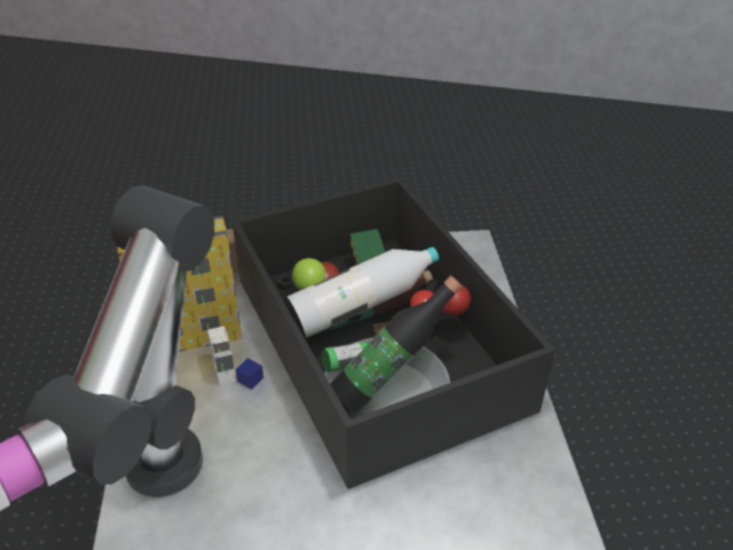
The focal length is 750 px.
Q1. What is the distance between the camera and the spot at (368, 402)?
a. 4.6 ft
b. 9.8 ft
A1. a

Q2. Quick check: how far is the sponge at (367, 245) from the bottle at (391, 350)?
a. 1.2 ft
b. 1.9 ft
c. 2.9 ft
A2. a

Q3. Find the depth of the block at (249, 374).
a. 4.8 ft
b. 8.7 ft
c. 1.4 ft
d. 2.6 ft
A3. a

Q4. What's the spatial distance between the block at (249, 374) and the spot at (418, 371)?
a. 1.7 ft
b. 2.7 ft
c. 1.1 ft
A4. c

